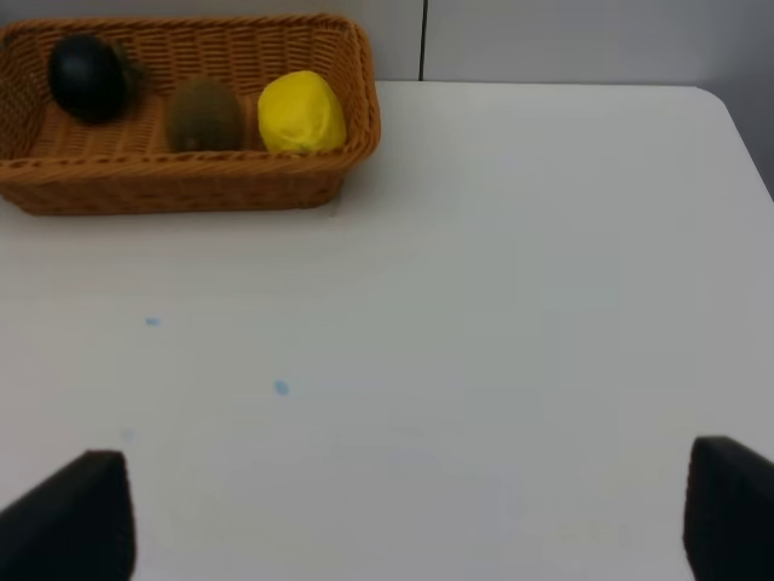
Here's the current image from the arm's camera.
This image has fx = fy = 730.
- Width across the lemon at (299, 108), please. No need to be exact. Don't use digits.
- six centimetres
